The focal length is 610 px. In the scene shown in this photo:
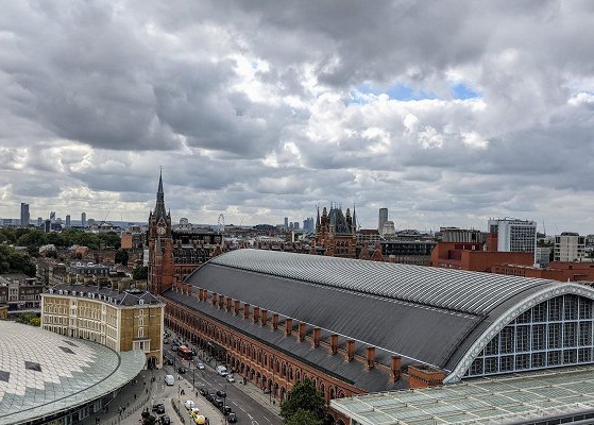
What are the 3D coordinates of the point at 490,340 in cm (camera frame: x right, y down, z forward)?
(2049, 1358, 6396)

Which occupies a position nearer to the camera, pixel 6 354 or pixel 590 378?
pixel 590 378

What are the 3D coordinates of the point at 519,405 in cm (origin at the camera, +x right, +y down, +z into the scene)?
(1835, 1594, 4972)

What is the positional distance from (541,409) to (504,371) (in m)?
17.6

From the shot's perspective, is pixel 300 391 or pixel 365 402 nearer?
pixel 365 402

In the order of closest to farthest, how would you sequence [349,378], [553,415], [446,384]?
[553,415]
[446,384]
[349,378]

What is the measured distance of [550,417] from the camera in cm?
4608

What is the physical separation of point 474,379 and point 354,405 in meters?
18.9

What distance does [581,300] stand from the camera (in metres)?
70.4

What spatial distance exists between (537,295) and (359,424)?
90.7 feet

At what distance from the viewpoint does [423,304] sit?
7846 centimetres

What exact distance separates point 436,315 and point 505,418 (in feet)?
92.6

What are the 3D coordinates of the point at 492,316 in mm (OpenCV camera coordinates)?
(21274, 11292, 65749)

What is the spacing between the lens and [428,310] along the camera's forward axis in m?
76.1

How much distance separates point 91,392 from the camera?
75.8 meters

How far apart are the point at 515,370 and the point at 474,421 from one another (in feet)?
77.3

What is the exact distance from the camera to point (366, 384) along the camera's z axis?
6875 cm

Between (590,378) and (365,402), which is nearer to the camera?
(365,402)

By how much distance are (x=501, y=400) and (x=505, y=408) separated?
3.03 metres

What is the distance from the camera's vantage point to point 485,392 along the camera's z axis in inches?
2167

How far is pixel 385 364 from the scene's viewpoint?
70740 millimetres

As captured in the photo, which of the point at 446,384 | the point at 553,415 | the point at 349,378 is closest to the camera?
the point at 553,415

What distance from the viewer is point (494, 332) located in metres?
63.8
